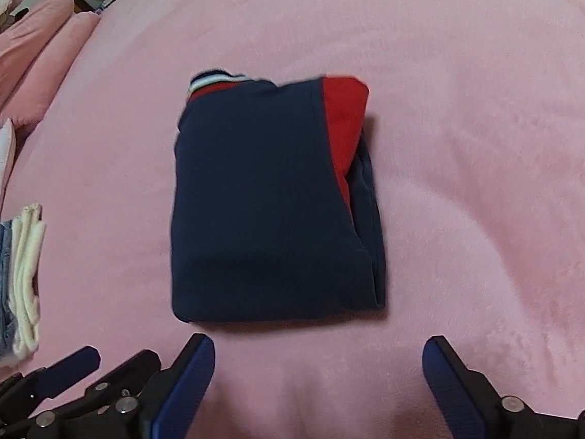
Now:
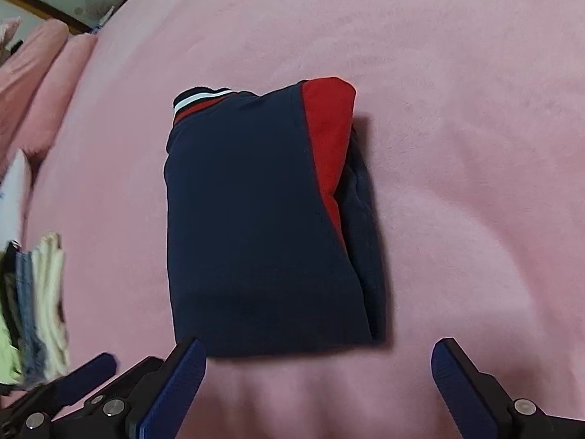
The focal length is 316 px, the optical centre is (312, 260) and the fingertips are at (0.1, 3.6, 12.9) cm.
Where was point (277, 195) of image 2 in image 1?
[291, 171]
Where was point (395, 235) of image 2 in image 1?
[393, 220]
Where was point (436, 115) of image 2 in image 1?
[436, 121]
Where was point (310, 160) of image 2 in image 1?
[326, 144]
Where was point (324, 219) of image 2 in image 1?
[337, 196]
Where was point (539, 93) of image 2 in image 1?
[527, 112]
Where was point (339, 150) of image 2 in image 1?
[352, 138]
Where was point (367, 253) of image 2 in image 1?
[371, 231]
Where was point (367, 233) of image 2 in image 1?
[371, 214]
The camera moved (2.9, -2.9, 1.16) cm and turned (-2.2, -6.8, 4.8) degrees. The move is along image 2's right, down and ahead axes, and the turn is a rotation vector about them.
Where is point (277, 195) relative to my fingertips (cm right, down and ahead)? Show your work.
Same point in image 1: (291, 171)
Lens distortion: small
Corrected for the turn = (291, 171) rotated by (2.2, 6.8, -4.8) degrees = (321, 158)
Shift in x = 321 - 277 = 44 px
Pixels from centre = 321 - 312 = 9 px
Depth = (focal length × move right - pixels from centre × move ahead) / shift = (316 × 2.9 - 9 × 1.16) / 44 = (916.4 - 10.44) / 44 = 905.96 / 44 = 20.6 cm
Right of the camera = (x - centre x) × depth / focal length = (277 - 312) × 20.6 / 316 = -2.3 cm
Down from the camera = (y - centre y) × depth / focal length = (195 - 260) × 20.6 / 316 = -4.2 cm
Offset = (right, down, depth) - fingertips = (-2.3, -4.2, 20.6) - (0.1, 3.6, 12.9) = (-2.4, -7.8, 7.7) cm
Between the fingers? no
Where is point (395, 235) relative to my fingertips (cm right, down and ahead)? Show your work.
Same point in image 1: (393, 220)
Lens distortion: small
Corrected for the turn = (393, 220) rotated by (2.2, 6.8, -4.8) degrees = (431, 197)
Shift in y = 197 - 235 = -38 px
Pixels from centre = 197 - 260 = -63 px
Depth = (focal length × move down - pixels from centre × move ahead) / shift = (316 × (-2.9) - (-63) × 1.16) / (-38) = (-916.4 - (-73.08)) / (-38) = -843.32 / (-38) = 22.2 cm
Right of the camera ≈ 6.0 cm
Down from the camera ≈ -1.8 cm
Offset = (right, down, depth) - fingertips = (6.0, -1.8, 22.2) - (0.1, 3.6, 12.9) = (5.9, -5.4, 9.3) cm
Between the fingers? no
